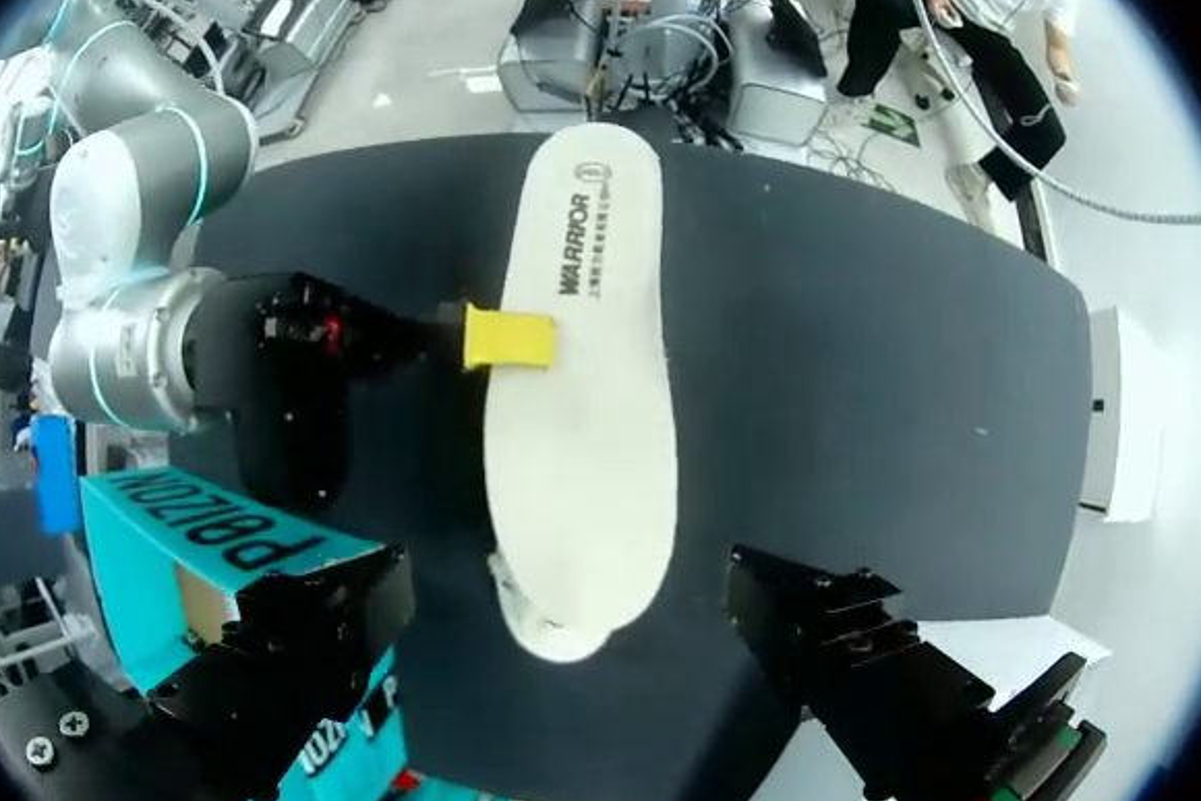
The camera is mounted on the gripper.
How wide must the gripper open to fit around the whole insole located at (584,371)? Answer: About 3.1 in.
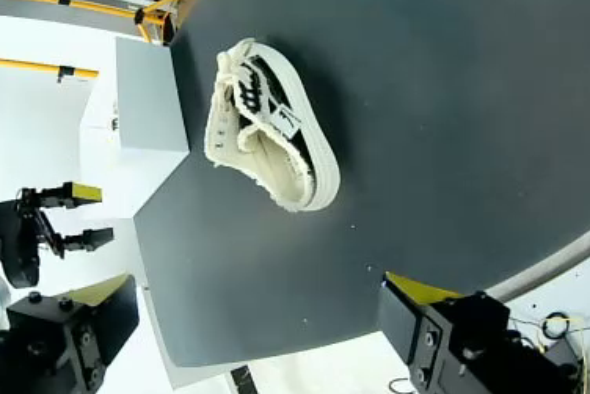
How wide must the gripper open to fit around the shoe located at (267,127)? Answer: About 5.4 in.
